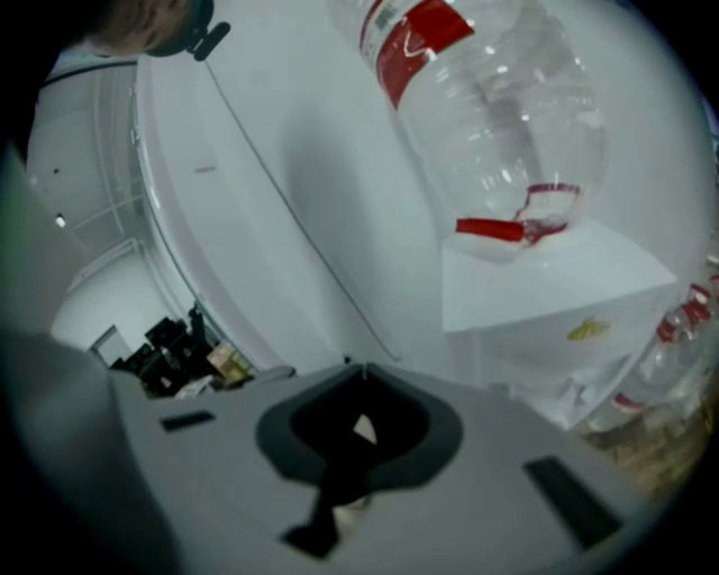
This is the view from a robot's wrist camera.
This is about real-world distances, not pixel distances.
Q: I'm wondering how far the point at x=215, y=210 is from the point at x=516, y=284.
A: Approximately 81.9 centimetres
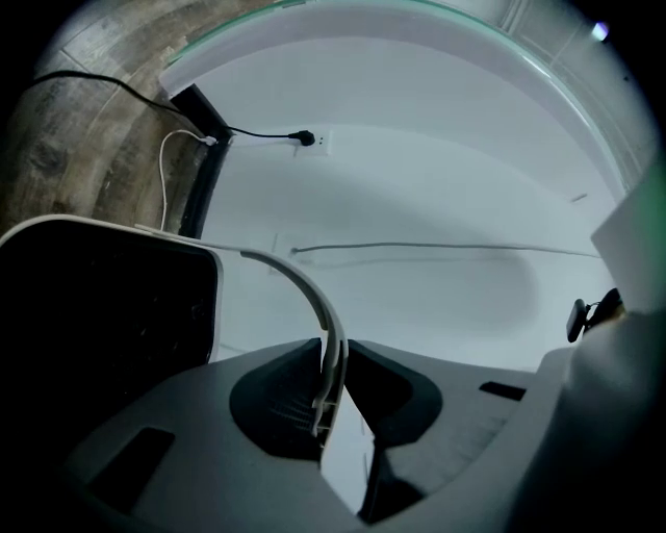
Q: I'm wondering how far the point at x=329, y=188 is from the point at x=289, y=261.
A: Approximately 17.1 centimetres
